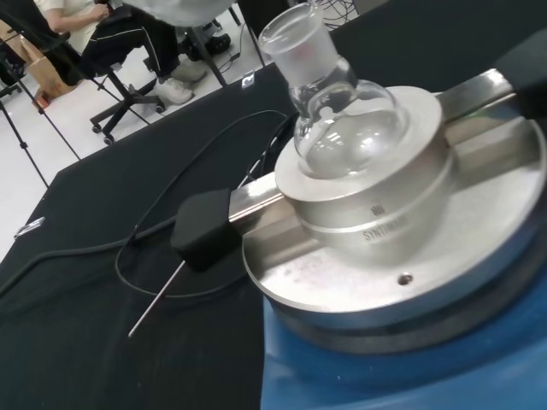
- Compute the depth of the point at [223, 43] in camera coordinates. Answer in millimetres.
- It's roughly 2841 millimetres from the lens.
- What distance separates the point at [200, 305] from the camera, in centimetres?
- 39.5 centimetres from the camera.
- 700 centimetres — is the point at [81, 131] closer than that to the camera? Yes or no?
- Yes.
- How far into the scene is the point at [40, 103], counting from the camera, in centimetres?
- 377.9 centimetres.
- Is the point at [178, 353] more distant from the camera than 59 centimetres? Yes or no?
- No.
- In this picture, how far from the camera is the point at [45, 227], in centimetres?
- Roughly 66.4 centimetres.
